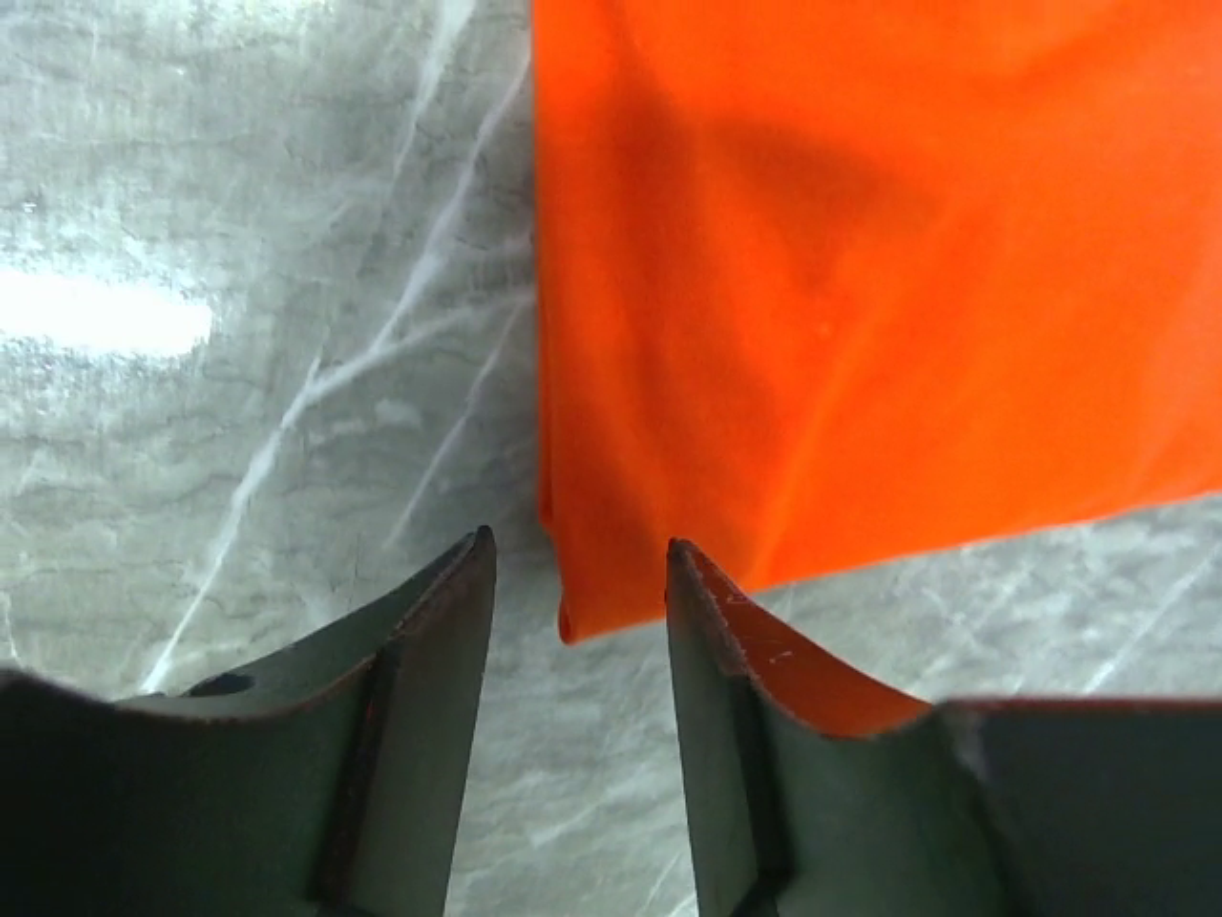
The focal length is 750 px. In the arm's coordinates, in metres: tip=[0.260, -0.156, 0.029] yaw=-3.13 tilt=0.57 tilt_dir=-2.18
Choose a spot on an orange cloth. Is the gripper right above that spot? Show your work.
Orange cloth: pixel (881, 258)
Going straight down, the gripper lands at: (564, 528)
Offset right in the image ~ 0.066 m
Offset up in the image ~ 0.054 m
Image right, in the arm's axes = (cos(yaw), sin(yaw)) = (cos(-3.13), sin(-3.13)) = (-1.000, -0.012)
Image up, in the arm's axes = (-sin(yaw), cos(yaw)) = (0.012, -1.000)
Move = offset right * image right + offset up * image up = 0.066 * (-1.000, -0.012) + 0.054 * (0.012, -1.000) = (-0.065, -0.055) m
New position = tip + move = (0.260, -0.156) + (-0.065, -0.055) = (0.195, -0.211) m
Distance to move = sqrt((-0.065)**2 + (-0.055)**2) = 0.085 m
Lined up (within 0.02 m)? 0.085 >= 0.02, so no
